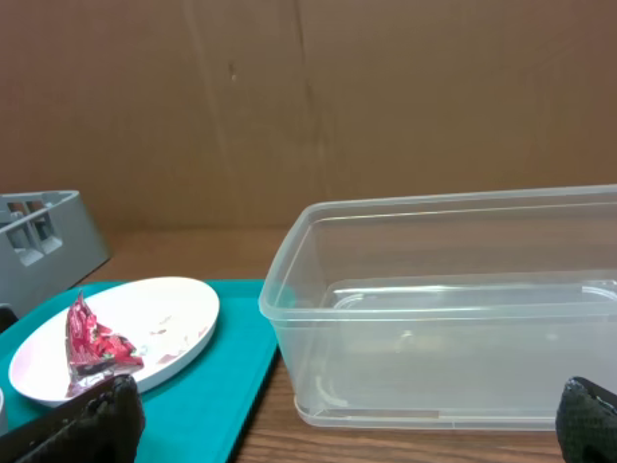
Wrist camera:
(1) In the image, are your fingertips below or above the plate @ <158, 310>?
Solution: below
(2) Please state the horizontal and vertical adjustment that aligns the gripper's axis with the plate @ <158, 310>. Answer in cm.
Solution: 20.6 centimeters left, then 19.2 centimeters down
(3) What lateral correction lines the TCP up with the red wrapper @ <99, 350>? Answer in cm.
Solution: 22.3 centimeters left
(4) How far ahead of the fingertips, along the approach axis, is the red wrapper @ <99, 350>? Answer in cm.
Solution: 23.7 centimeters
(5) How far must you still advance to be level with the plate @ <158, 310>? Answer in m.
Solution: 0.321 meters
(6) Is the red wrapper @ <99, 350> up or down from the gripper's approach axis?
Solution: down
